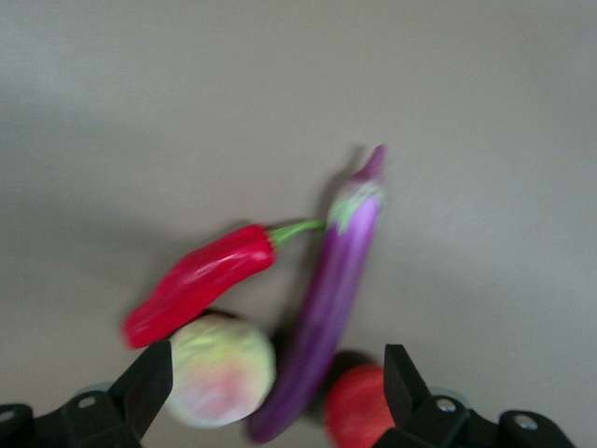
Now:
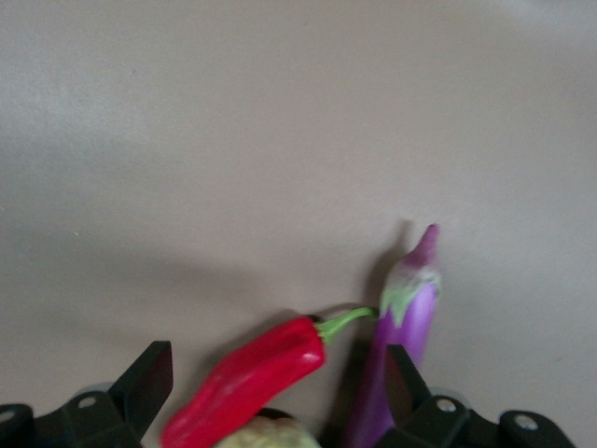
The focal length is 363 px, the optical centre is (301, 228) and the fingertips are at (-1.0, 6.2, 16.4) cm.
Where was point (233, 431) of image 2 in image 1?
[188, 322]
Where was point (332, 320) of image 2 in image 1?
[283, 228]
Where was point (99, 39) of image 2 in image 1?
out of view
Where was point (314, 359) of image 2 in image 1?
[265, 259]
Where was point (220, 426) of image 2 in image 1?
[175, 315]
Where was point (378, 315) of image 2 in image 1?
[325, 227]
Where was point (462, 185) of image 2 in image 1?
[412, 114]
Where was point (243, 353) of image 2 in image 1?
[200, 252]
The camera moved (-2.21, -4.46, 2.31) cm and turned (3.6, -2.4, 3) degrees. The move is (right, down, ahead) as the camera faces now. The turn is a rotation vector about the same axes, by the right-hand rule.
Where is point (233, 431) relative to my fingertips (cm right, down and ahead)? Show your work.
Same point in image 1: (188, 322)
Lens distortion: small
Corrected for the turn = (188, 322) rotated by (-3.6, 2.4, -3) degrees = (208, 351)
Disparity in y = 351 - 431 = -80 px
Pixels from centre = 351 - 228 = 123 px
Depth = (focal length · move down - pixels from centre · move ahead) / disparity = (363 · (-4.46) - 123 · 2.31) / (-80) = (-1618.98 - 284.13) / (-80) = -1903.11 / (-80) = 23.8 cm
Right of the camera ≈ -4.5 cm
Down from the camera ≈ 13.5 cm
From the fingertips = (right, down, depth) - fingertips = (-4.5, 13.5, 23.8) - (-1.0, 6.2, 16.4) = (-3.5, 7.3, 7.4) cm
Would the fingertips close on that exact spot? no
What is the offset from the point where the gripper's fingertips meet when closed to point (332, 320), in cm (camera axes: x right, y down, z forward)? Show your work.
Same point in image 1: (283, 228)
Lens distortion: small
Corrected for the turn = (283, 228) rotated by (-3.6, 2.4, -3) degrees = (299, 251)
Disparity in y = 251 - 320 = -69 px
Pixels from centre = 251 - 228 = 23 px
Depth = (focal length · move down - pixels from centre · move ahead) / disparity = (363 · (-4.46) - 23 · 2.31) / (-69) = (-1618.98 - 53.13) / (-69) = -1672.11 / (-69) = 24.2 cm
Right of the camera = (x - centre x) · depth / focal length = (332 - 301) · 24.2 / 363 = 2.1 cm
Down from the camera = (y - centre y) · depth / focal length = (320 - 228) · 24.2 / 363 = 6.1 cm
From the fingertips = (right, down, depth) - fingertips = (2.1, 6.1, 24.2) - (-1.0, 6.2, 16.4) = (3.1, -0.1, 7.8) cm
Would the fingertips close on that exact spot? no
